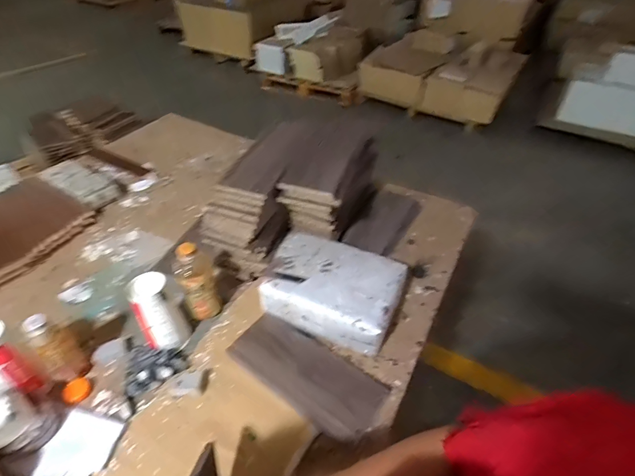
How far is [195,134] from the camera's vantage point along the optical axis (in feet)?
5.511

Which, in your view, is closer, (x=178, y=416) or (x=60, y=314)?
(x=178, y=416)

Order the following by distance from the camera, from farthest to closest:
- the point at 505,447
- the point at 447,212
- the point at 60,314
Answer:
the point at 447,212 → the point at 60,314 → the point at 505,447

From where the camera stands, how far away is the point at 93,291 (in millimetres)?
879

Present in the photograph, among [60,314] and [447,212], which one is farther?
[447,212]

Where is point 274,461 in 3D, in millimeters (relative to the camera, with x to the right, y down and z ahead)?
(-73, 376, 624)

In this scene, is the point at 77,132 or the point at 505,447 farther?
the point at 77,132

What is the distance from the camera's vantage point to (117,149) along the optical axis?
1.304 meters

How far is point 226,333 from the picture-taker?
0.789 meters

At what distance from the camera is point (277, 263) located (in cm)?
83.2

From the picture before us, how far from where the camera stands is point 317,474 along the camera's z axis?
62.0cm

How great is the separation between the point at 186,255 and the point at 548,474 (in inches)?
24.33

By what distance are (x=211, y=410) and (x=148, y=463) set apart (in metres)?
0.122

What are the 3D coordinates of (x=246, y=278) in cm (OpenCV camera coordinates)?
(-16.6, 9.5, 87.3)

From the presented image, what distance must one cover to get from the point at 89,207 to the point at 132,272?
289 mm

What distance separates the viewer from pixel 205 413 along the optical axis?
669 millimetres

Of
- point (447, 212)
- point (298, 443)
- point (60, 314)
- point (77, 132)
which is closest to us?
point (298, 443)

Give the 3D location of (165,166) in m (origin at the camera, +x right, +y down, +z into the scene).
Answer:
(-0.536, -0.253, 1.310)

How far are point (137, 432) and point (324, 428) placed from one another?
331mm

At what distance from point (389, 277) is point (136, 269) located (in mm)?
637

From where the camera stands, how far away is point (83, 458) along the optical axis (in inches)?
24.31

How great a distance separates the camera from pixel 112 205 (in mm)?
1118

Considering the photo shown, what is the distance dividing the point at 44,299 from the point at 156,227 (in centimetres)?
31.9
